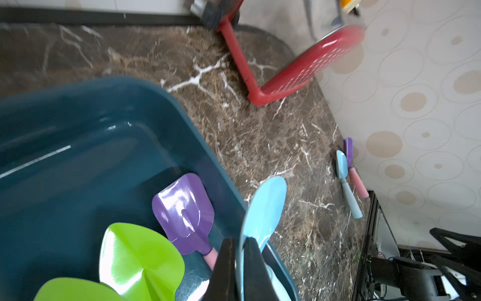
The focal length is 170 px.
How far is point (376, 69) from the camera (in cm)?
56.4
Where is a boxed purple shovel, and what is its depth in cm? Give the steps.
Position in the image: (185, 211)
Opposite edges: (167, 237), (214, 214)
Size in pixels = sqrt((214 - 167)**2 + (237 - 214)**2) = 52 px
Physical size ~ 6.5 cm
Distance from the camera = focal length * physical size / size in pixels = 170 * 6.5 / 52 = 21.2 cm
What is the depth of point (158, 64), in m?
0.261
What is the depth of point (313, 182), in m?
0.449
